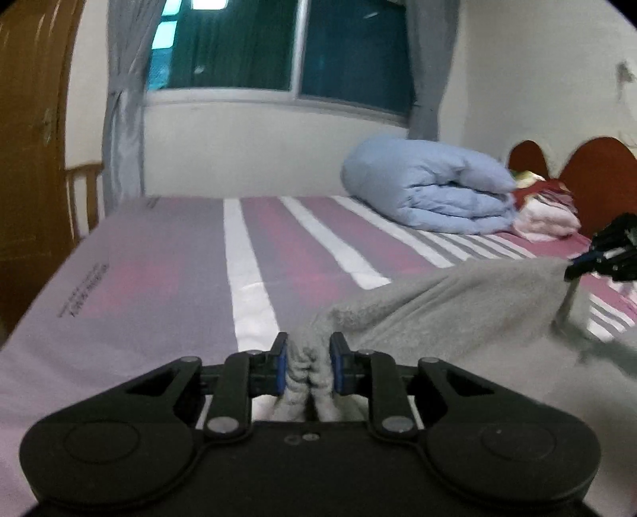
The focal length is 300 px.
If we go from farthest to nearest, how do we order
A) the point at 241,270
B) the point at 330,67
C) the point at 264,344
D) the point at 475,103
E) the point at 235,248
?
1. the point at 475,103
2. the point at 330,67
3. the point at 235,248
4. the point at 241,270
5. the point at 264,344

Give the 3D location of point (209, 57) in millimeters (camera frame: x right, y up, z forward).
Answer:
(-510, 1071, 1156)

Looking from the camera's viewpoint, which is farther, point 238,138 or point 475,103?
point 475,103

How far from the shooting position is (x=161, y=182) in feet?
4.240

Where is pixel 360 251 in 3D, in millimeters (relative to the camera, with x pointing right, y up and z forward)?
(106, 40, 626)

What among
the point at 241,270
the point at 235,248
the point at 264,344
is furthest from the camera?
the point at 235,248

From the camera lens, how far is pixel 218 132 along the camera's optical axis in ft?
4.283

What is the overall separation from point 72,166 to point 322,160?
1343mm

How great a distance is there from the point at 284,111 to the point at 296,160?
0.903ft

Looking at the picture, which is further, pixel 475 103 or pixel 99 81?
pixel 475 103

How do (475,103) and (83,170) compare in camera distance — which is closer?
(83,170)

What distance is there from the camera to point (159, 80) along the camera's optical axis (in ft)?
3.656

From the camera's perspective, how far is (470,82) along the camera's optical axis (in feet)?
5.080

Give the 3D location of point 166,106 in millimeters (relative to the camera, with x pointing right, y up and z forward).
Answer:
(-696, 788, 1157)

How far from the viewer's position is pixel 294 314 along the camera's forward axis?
1.323ft

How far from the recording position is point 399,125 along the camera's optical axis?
64.65 inches

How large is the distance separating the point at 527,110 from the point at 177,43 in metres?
1.943

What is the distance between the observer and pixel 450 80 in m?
1.560

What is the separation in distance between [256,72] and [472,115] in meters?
1.431

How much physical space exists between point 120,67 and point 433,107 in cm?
172.3

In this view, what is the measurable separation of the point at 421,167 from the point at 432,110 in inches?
43.72

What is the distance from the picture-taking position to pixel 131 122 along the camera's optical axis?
1.043 metres

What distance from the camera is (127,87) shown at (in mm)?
949
